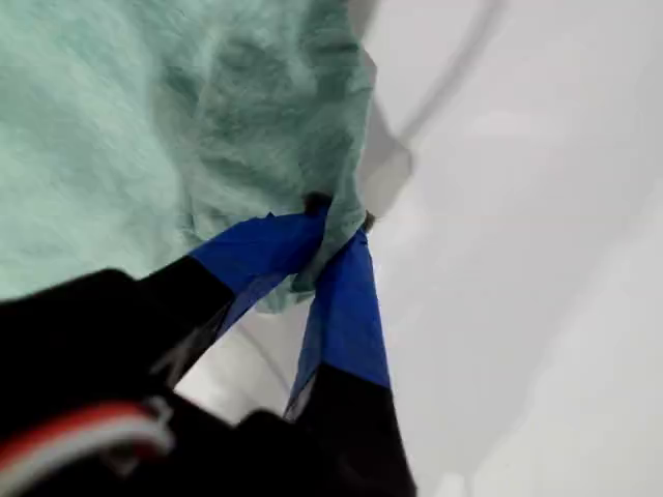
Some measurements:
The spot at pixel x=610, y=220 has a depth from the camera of 21.4cm.
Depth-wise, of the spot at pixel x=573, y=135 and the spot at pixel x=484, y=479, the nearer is the spot at pixel x=573, y=135.
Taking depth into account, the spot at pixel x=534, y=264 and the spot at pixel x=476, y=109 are 7.7cm apart.
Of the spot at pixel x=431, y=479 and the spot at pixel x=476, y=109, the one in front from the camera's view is the spot at pixel x=476, y=109.
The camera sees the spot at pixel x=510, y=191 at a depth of 21.6cm.
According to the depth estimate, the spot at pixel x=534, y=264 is 23.2cm from the camera.
